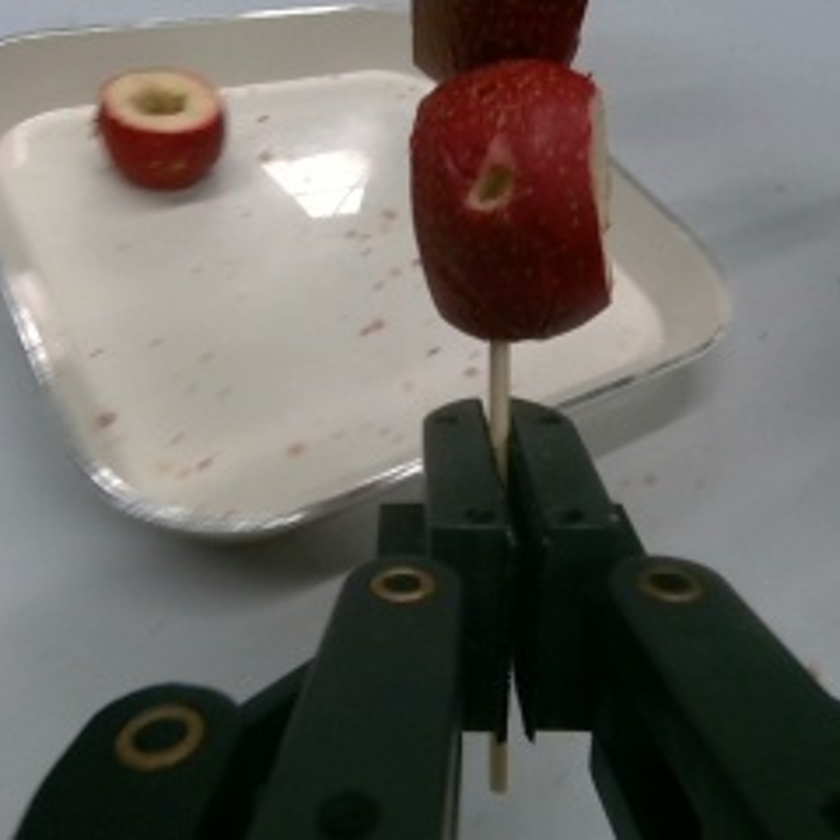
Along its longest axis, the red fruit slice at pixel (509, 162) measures 28 millimeters.
